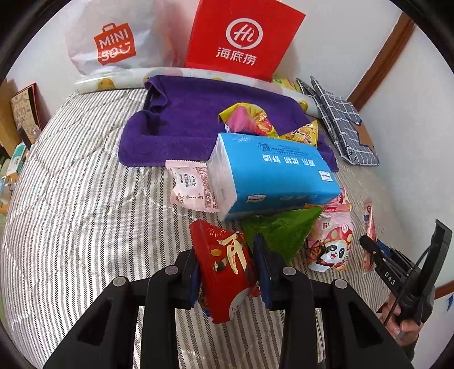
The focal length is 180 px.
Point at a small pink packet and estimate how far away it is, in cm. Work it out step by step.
Position in the image: (193, 184)
Edges: (172, 190), (209, 183)
Apparent span = sqrt((209 - 172)^2 + (190 - 183)^2) = 38 px
Real span: about 4.2 cm
Distance = focal length * real span / apparent span = 180 * 4.2 / 38 = 19.9 cm
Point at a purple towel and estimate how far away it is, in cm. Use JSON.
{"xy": [184, 122], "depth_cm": 25.9}
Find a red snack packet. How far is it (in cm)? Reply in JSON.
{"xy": [224, 284], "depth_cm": 7.8}
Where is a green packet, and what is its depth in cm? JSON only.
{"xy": [281, 230], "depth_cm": 15.5}
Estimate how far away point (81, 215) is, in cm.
14.1
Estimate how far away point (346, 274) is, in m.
0.198
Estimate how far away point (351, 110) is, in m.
0.480
